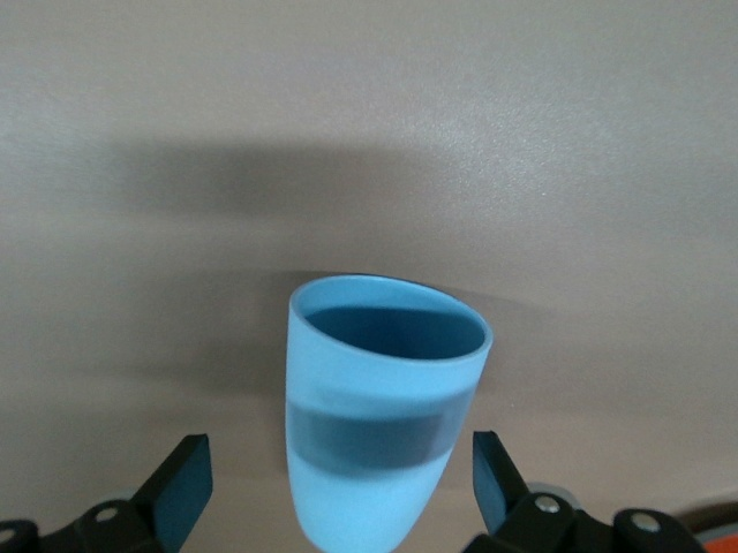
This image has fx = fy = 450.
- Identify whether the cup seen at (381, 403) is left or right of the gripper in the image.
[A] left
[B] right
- B
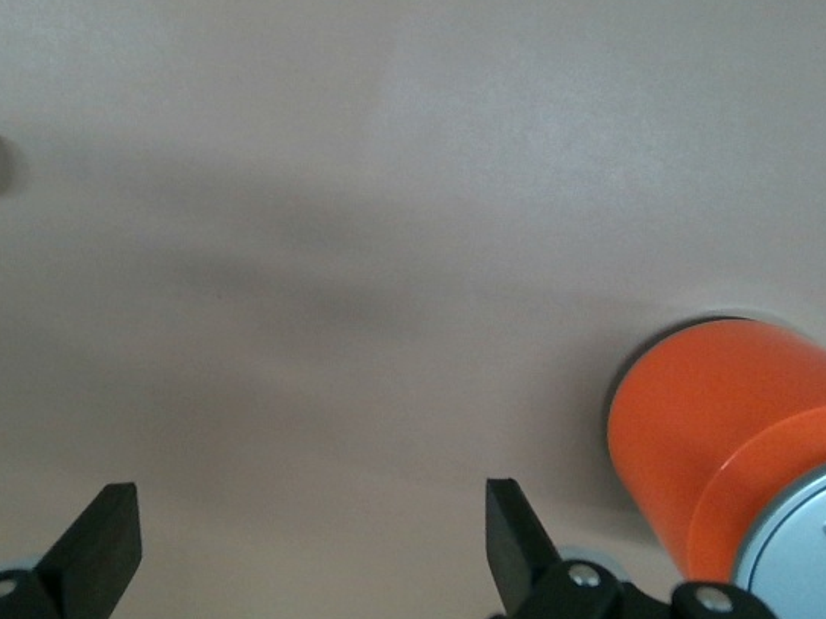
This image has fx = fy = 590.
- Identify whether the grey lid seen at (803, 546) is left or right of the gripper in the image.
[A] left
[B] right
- B
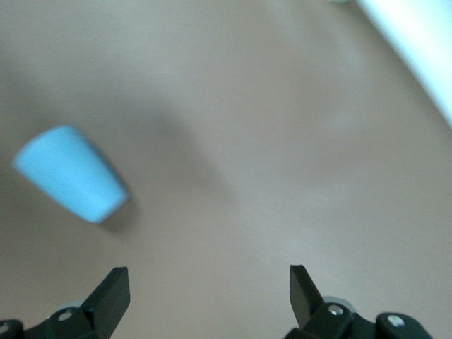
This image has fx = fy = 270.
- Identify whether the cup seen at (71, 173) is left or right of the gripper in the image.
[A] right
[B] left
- B
